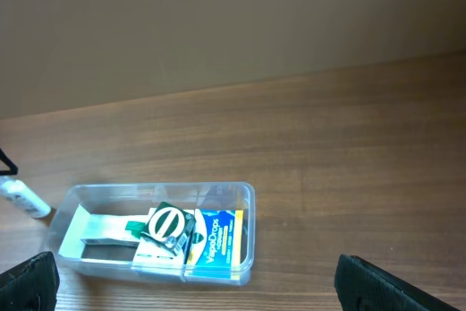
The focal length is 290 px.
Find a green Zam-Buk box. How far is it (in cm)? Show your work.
Position in the image: (167, 228)
Edges: (150, 217), (189, 237)
Apparent size = √((189 - 150)² + (237 - 217)²) = 44 px
Real size ≈ 6.7 cm
Depth = focal length · real size / apparent size = 290 · 6.7 / 44 = 44.2 cm
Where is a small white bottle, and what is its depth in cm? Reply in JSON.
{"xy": [14, 191], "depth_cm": 53.2}
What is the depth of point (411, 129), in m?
0.543
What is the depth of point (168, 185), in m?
0.471
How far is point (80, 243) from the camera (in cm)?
50.2
